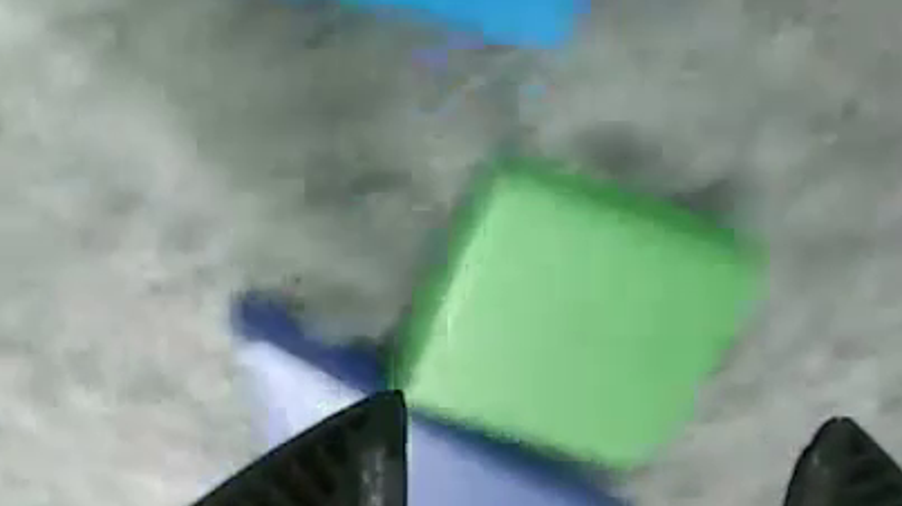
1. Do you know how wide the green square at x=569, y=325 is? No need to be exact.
4 cm
